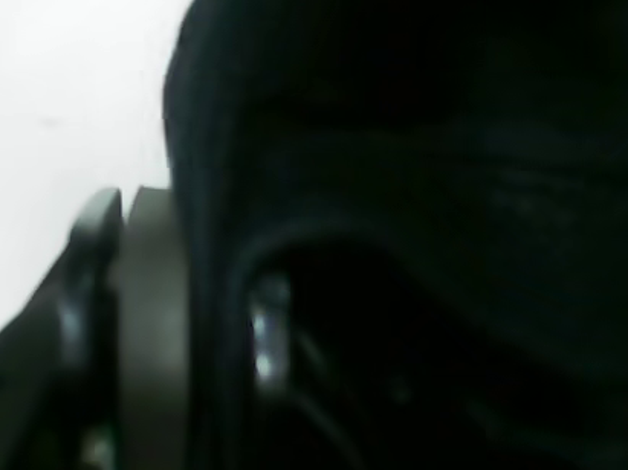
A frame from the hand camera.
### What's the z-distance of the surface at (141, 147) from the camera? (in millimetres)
235 millimetres

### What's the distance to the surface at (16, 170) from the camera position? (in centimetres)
25.0 centimetres

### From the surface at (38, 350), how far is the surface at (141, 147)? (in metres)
0.156 metres

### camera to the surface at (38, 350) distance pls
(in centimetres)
8.5 centimetres

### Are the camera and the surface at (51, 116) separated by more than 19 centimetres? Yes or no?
yes

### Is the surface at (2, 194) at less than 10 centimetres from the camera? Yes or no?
no

